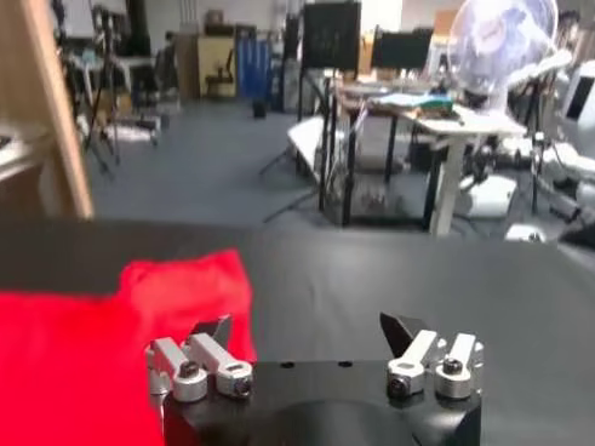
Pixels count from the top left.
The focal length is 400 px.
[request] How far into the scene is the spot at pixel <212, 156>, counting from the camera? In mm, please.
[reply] I'd estimate 3943 millimeters.
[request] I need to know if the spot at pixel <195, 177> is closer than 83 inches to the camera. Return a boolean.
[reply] False
